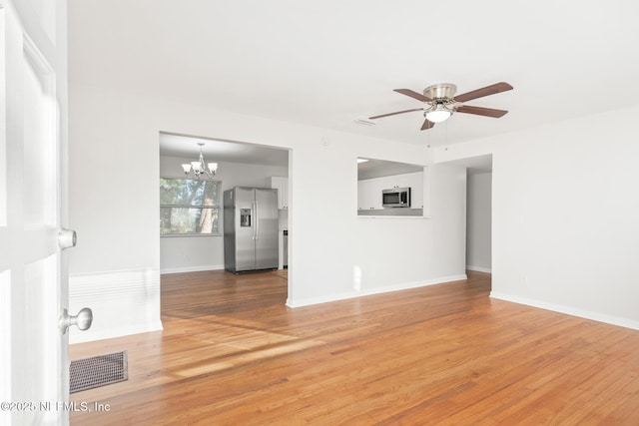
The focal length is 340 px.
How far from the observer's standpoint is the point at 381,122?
4.32 m

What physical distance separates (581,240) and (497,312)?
1332 mm

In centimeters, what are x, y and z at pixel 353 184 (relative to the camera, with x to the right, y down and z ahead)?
(50, -42, 487)

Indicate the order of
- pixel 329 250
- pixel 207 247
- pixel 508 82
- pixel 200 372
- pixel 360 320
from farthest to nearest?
1. pixel 207 247
2. pixel 329 250
3. pixel 360 320
4. pixel 508 82
5. pixel 200 372

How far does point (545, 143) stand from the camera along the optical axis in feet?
14.4

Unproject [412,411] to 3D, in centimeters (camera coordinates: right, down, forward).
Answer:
(57, 121, 205)

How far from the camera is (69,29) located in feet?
7.40

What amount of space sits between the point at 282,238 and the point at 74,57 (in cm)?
535

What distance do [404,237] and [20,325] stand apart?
5260 mm

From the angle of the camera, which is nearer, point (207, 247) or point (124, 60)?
point (124, 60)

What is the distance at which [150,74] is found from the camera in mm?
2926

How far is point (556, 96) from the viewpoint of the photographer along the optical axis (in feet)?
11.0

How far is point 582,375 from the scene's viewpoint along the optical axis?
2.50 metres

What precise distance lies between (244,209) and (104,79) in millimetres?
4101

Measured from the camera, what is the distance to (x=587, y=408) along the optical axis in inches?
82.0

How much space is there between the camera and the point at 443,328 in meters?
3.52

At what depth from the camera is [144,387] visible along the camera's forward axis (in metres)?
2.31

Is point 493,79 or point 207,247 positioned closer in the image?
point 493,79

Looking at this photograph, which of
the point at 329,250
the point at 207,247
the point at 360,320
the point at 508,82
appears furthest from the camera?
the point at 207,247

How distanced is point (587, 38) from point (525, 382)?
244 centimetres

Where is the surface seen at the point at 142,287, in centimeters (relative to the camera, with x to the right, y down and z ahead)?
(-180, 76, 341)

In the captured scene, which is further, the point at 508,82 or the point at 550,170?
the point at 550,170

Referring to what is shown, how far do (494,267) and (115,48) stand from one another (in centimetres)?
521
